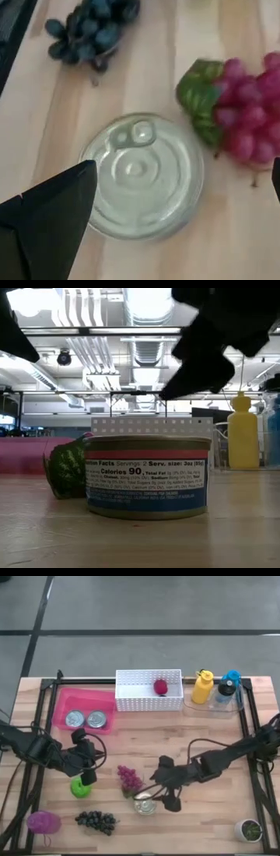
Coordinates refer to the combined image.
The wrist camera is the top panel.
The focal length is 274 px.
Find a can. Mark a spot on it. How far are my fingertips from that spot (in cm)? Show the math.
Where the fingertips would meet: pixel (191, 173), depth ≈ 10.9 cm
Can: pixel (142, 175), depth ≈ 17.8 cm
Ahead = object depth − fingertip depth = 17.8 − 10.9 = 6.9 cm
Right of the fingertips ≈ -2.6 cm
Down from the fingertips ≈ 1.3 cm
Straight-line distance = √(ahead² + right² + down²) = √(6.9² + (-2.6)² + 1.3²) = 7.5 cm
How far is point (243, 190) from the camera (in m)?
0.20
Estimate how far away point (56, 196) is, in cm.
7.4
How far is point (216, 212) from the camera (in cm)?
19.7
